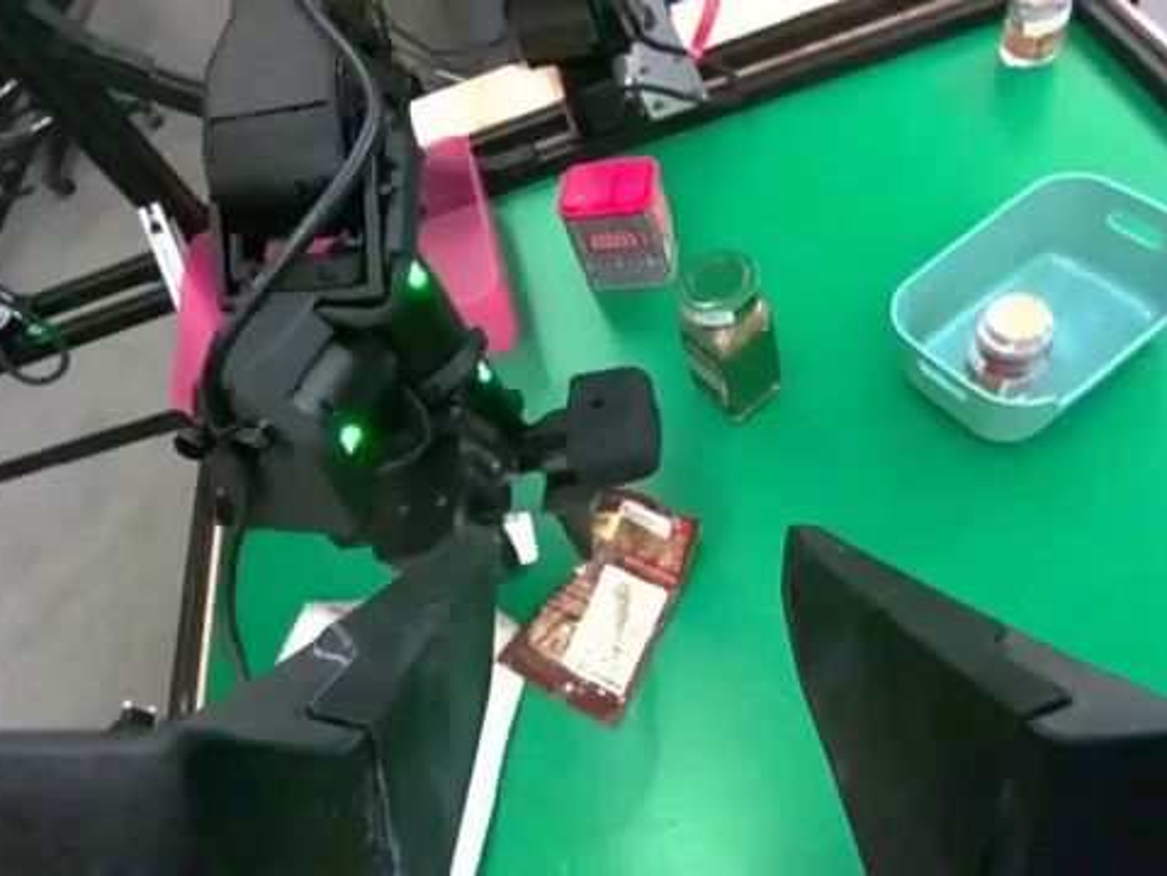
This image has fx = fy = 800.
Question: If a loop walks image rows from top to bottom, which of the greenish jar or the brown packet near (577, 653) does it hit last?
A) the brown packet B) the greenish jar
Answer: A

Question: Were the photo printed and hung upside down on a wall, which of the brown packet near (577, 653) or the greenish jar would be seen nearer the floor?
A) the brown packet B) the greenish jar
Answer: B

